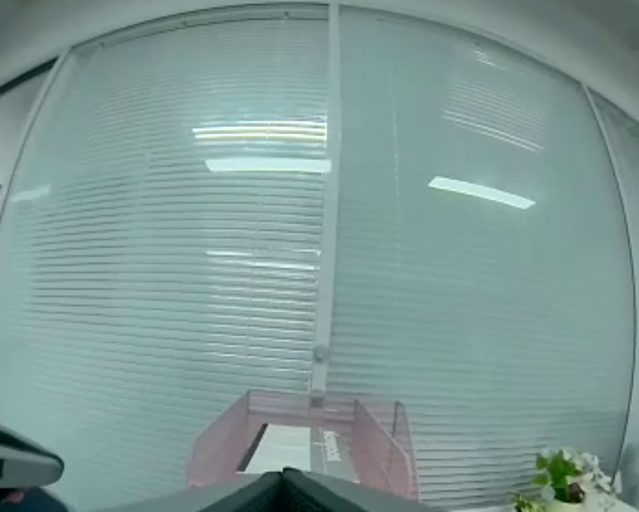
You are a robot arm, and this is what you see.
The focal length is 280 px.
Is point (171, 450) nearer the camera than the organizer seen at (381, 450), or is it the reverse?

the organizer seen at (381, 450)

Can you estimate how far the organizer seen at (381, 450) is from point (406, 85)?

~36.2 in

Under 7 in from the camera, point (259, 439)? Yes or no?

no

Tell me the distance from the viewpoint to point (44, 274).

~22.7 in

Tell which is farther away: point (476, 118) or point (168, 402).

point (476, 118)

Which of these two is further from the camera: point (131, 402), point (406, 85)?

point (406, 85)

